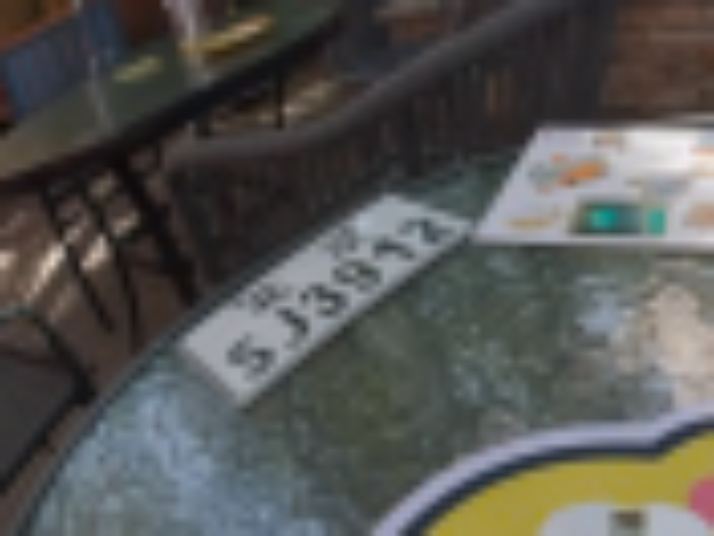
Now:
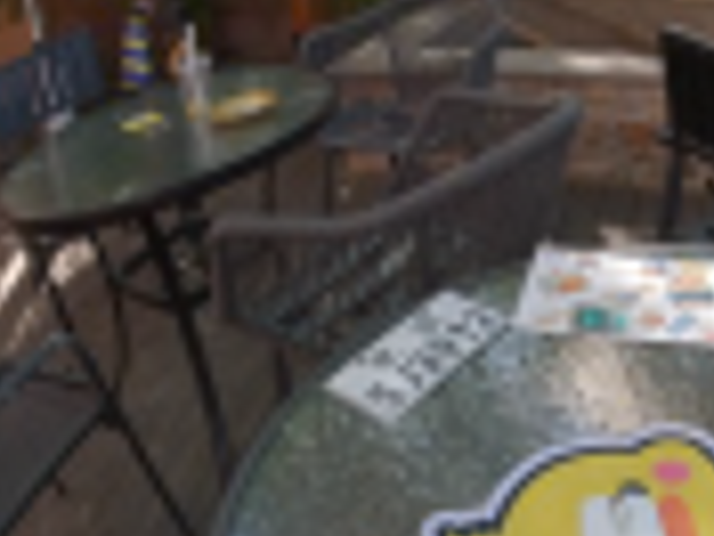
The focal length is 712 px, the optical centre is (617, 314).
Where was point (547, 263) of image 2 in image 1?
[548, 147]
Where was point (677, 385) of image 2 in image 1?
out of view
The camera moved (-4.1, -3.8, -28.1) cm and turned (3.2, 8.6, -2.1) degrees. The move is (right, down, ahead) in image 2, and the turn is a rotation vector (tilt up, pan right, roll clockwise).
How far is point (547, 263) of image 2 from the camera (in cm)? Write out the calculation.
In image 1: (548, 147)
Lens distortion: small
Without the rotation = (548, 147) rotated by (-3.2, -8.6, 2.1) degrees = (445, 180)
Disparity in x = 445 - 547 = -102 px
Pixels from centre = 445 - 617 = -172 px
Depth = (focal length * move right - pixels from centre * move ahead) / disparity = (712 * (-4.1) - (-172) * (-28.1)) / (-102) = (-2919.2 - 4833.2) / (-102) = -7752.4 / (-102) = 76.0 cm
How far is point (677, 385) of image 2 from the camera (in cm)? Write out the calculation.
In image 1: out of view, so can't triangulate
Estimated depth ~ 62.1 cm
